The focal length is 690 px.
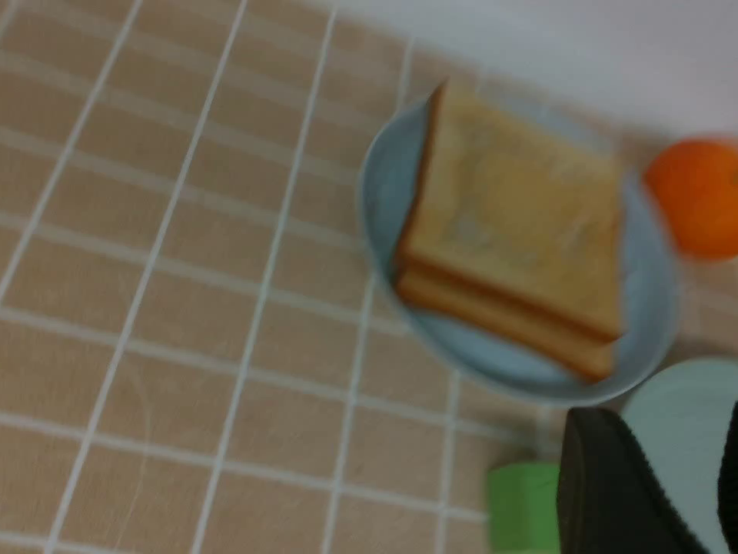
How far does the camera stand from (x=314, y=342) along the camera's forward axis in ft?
1.07

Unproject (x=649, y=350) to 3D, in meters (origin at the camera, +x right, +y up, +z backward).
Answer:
(0.155, -0.041, -0.376)

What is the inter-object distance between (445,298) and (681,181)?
0.588ft

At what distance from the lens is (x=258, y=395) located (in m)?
0.31

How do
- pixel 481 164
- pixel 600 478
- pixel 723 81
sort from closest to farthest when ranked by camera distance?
pixel 600 478
pixel 481 164
pixel 723 81

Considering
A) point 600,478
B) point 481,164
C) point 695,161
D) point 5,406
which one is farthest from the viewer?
point 695,161

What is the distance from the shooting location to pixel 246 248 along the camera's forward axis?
1.109 ft

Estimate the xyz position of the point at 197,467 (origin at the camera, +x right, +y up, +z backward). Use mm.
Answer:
(-69, -77, -284)

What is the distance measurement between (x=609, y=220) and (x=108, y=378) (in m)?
0.27

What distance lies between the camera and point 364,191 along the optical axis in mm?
355

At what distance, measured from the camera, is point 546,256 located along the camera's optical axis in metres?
0.36

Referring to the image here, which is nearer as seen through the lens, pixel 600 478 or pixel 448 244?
pixel 600 478

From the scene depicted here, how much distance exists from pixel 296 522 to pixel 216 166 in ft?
0.58

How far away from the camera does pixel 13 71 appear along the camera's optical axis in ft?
1.12

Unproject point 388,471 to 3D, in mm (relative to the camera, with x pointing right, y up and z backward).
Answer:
(9, -87, -310)

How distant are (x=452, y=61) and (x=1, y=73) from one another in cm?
25.9

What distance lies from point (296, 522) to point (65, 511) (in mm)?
86

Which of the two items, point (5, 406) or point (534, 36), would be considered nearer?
point (5, 406)

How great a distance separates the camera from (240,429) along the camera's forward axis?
0.30m

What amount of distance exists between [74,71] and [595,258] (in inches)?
11.14

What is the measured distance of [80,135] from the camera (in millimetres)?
336

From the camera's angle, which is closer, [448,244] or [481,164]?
[448,244]

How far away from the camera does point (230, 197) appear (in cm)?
34.9
